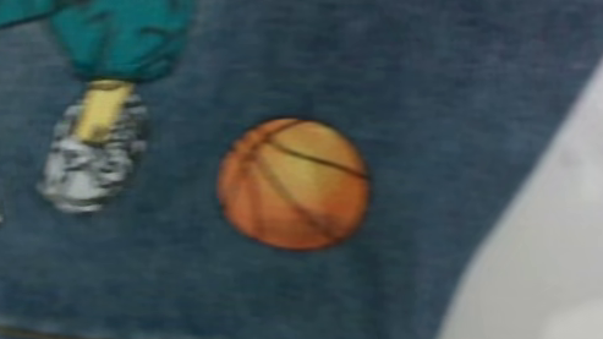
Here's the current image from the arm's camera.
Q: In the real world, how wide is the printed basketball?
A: about 3.2 cm
